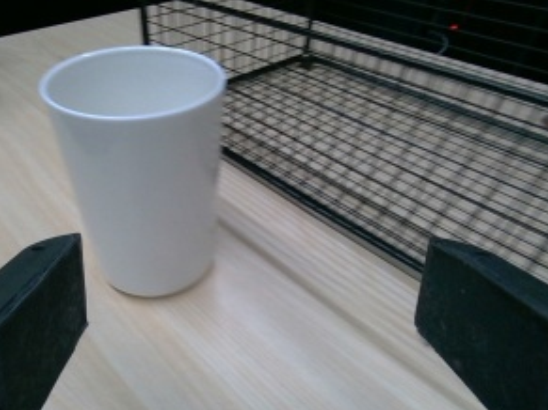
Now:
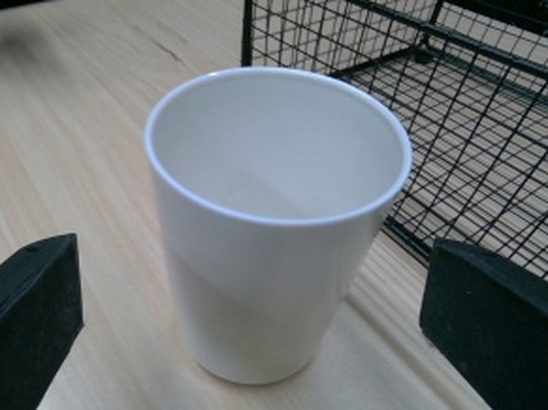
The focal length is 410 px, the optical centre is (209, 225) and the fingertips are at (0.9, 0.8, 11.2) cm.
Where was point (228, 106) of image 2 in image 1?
[112, 77]
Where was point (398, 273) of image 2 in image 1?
[277, 213]
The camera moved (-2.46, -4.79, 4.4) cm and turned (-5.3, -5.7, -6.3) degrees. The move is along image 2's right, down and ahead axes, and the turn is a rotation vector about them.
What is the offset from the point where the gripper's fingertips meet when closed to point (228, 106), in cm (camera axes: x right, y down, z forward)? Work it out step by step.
Same point in image 1: (112, 77)
Lens distortion: small
Without the rotation = (112, 77) rotated by (5.3, 5.7, 6.3) degrees = (170, 28)
Shift in y = 28 - 106 = -78 px
Pixels from centre = 28 - 225 = -197 px
Depth = (focal length * move down - pixels from centre * move ahead) / shift = (410 * (-4.79) - (-197) * 4.4) / (-78) = (-1963.9 - (-866.8)) / (-78) = -1097.1 / (-78) = 14.1 cm
Right of the camera = (x - centre x) * depth / focal length = (228 - 209) * 14.1 / 410 = 0.7 cm
Down from the camera = (y - centre y) * depth / focal length = (106 - 225) * 14.1 / 410 = -4.1 cm
Offset = (right, down, depth) - fingertips = (0.7, -4.1, 14.1) - (0.9, 0.8, 11.2) = (-0.2, -4.9, 2.9) cm
Between the fingers? no
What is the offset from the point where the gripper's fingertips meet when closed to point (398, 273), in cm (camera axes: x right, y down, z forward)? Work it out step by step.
Same point in image 1: (277, 213)
Lens distortion: small
Without the rotation = (277, 213) rotated by (5.3, 5.7, 6.3) degrees = (323, 184)
Shift in y = 184 - 273 = -89 px
Pixels from centre = 184 - 225 = -41 px
Depth = (focal length * move down - pixels from centre * move ahead) / shift = (410 * (-4.79) - (-41) * 4.4) / (-89) = (-1963.9 - (-180.4)) / (-89) = -1783.5 / (-89) = 20.0 cm
Right of the camera = (x - centre x) * depth / focal length = (398 - 209) * 20.0 / 410 = 9.2 cm
Down from the camera = (y - centre y) * depth / focal length = (273 - 225) * 20.0 / 410 = 2.3 cm
Offset = (right, down, depth) - fingertips = (9.2, 2.3, 20.0) - (0.9, 0.8, 11.2) = (8.3, 1.5, 8.8) cm
Between the fingers? no
